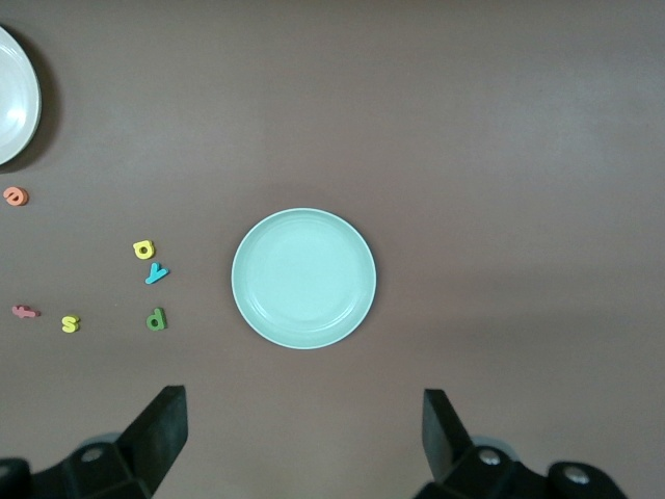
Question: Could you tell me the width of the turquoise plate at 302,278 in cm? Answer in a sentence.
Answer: I'd say 19.7 centimetres.

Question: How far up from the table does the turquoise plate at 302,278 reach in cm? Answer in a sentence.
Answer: It stands 1.9 centimetres high.

